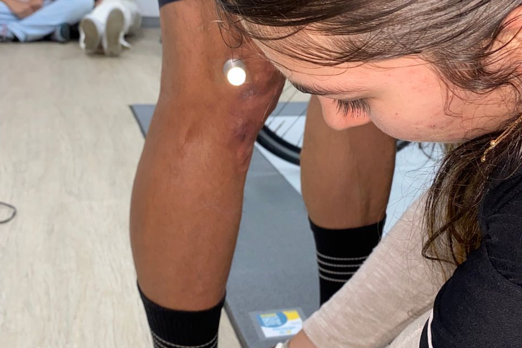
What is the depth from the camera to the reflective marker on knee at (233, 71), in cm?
70.3
